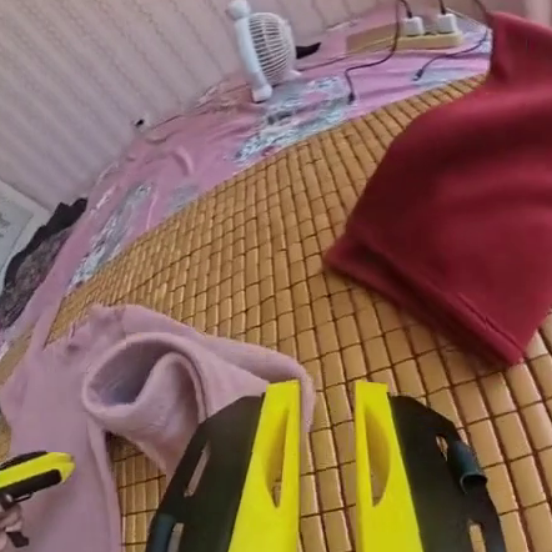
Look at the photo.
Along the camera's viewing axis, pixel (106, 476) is 14 inches out.
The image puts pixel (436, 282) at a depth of 10 inches.
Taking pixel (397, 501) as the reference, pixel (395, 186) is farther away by 10 inches.
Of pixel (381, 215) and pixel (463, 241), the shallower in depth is pixel (463, 241).
